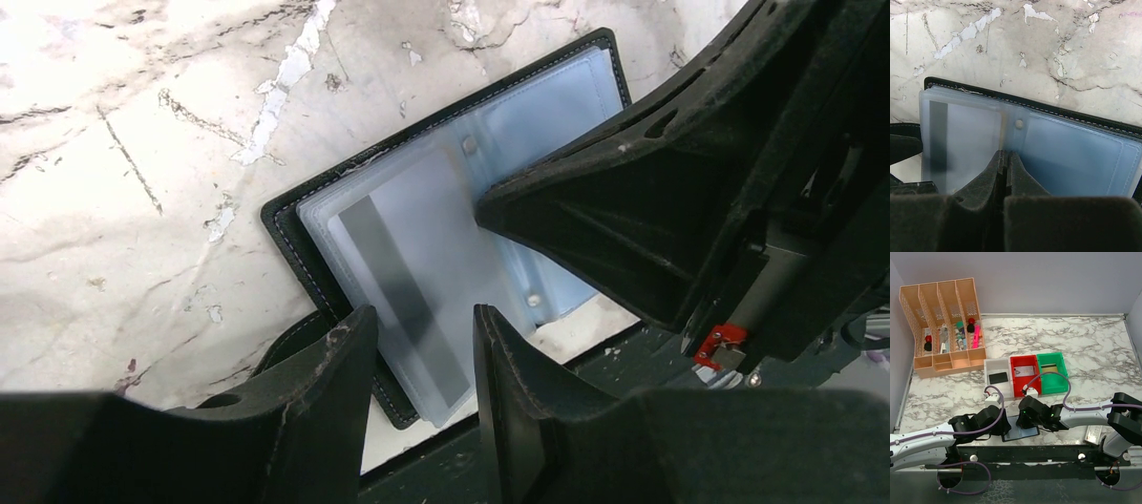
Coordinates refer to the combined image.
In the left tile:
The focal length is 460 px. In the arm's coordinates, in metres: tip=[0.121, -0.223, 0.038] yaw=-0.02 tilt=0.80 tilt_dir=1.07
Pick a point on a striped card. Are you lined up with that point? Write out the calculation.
Striped card: pixel (399, 274)
Spot straight below the gripper: (412, 304)
Gap right in the image ≈ -0.004 m
Gap up in the image ≈ 0.011 m
Image right, in the arm's axes = (cos(yaw), sin(yaw)) = (cos(-0.02), sin(-0.02)) = (1.000, -0.020)
Image up, in the arm's axes = (-sin(yaw), cos(yaw)) = (0.020, 1.000)
Move = gap right * image right + gap up * image up = -0.004 * (1.000, -0.020) + 0.011 * (0.020, 1.000) = (-0.004, 0.011) m
Target = tip + move = (0.121, -0.223) + (-0.004, 0.011) = (0.117, -0.212) m
Distance to move = sqrt((-0.004)^2 + 0.011^2) = 0.012 m
Lined up (within 0.02 m)? 0.012 < 0.02, so yes
